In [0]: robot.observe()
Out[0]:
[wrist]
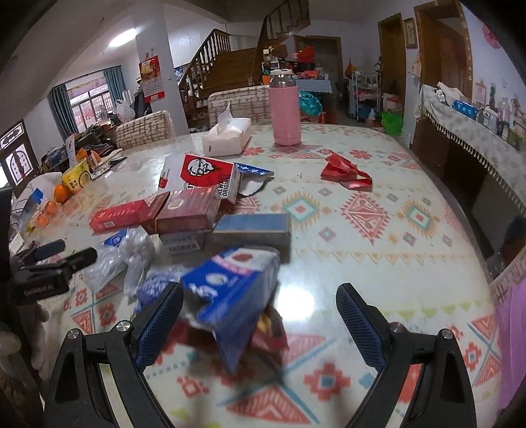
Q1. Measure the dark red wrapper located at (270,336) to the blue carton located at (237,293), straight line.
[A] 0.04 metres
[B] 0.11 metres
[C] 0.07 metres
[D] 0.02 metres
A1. C

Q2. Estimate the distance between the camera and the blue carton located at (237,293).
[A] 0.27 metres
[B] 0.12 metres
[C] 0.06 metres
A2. B

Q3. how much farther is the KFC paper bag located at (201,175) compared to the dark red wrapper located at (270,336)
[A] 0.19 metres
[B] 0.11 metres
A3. B

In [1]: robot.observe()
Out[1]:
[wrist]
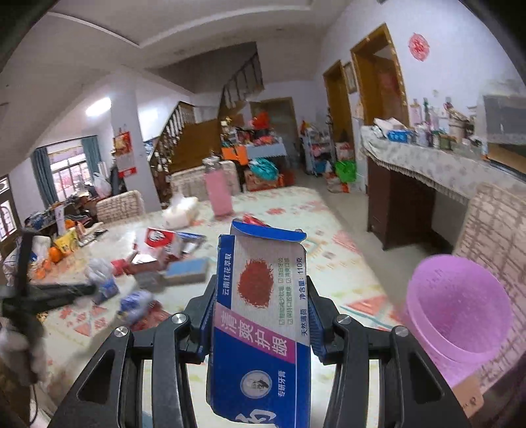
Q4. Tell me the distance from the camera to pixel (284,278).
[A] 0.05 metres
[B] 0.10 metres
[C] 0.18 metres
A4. B

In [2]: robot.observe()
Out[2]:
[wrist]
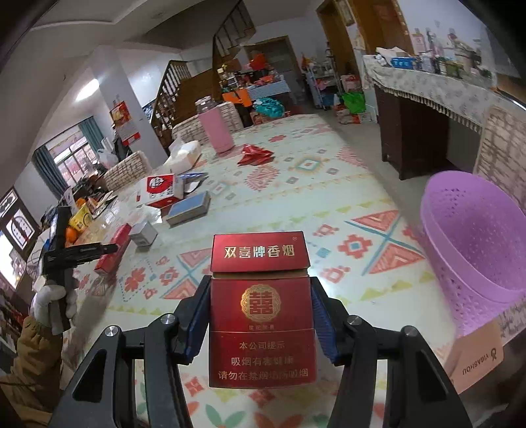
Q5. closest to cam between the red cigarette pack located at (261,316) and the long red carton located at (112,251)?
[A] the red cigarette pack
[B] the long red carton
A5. A

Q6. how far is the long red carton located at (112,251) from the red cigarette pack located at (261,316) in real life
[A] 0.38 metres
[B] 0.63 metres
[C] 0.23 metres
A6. A

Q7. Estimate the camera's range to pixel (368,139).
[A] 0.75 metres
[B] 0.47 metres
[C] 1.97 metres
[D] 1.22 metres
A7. C

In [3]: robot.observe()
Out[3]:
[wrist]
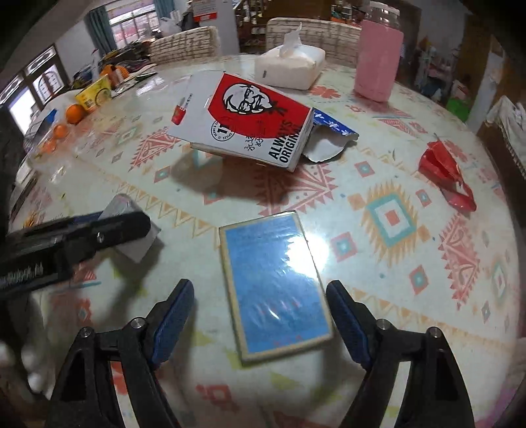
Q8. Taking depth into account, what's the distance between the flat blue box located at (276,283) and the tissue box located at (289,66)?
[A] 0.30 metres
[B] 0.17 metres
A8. A

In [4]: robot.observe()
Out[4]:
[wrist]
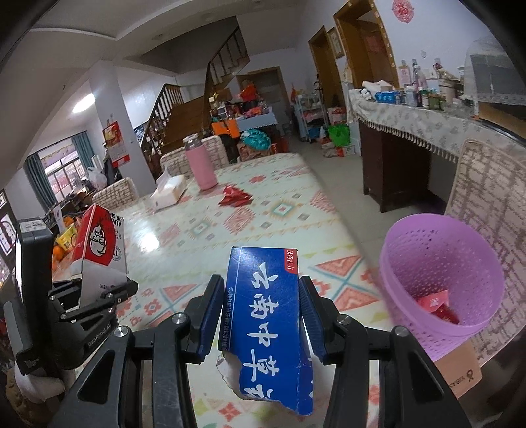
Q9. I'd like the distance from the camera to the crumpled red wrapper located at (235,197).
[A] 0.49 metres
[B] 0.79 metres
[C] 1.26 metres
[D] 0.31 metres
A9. A

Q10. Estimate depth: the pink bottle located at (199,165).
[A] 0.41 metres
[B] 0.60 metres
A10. B

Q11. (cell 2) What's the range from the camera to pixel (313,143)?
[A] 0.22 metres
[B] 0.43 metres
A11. B

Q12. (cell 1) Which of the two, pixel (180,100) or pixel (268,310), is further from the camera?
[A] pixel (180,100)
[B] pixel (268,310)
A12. A

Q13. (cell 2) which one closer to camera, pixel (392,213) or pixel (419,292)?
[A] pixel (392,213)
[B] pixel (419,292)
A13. B

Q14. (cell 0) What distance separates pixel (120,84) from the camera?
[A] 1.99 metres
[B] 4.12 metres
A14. B

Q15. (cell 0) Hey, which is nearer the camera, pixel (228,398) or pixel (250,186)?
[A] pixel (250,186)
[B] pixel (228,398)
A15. B

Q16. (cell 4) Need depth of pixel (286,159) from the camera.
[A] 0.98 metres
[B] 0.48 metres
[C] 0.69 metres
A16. C

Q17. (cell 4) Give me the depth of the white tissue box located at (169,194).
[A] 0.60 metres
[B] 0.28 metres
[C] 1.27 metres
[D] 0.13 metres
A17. A

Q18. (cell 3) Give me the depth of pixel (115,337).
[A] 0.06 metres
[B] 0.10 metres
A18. A

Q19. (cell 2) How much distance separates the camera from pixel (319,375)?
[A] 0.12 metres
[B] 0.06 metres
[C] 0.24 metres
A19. A

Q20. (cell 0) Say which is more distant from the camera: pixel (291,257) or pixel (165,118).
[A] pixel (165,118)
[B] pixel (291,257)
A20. A

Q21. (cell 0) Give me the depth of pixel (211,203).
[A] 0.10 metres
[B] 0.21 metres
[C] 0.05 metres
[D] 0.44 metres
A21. B

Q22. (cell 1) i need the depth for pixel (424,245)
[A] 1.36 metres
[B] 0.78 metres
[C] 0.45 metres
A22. A

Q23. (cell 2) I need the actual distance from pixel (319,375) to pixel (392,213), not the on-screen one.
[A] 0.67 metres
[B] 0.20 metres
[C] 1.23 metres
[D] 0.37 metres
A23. B

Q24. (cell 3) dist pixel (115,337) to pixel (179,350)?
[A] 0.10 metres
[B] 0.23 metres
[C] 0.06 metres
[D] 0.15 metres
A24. C

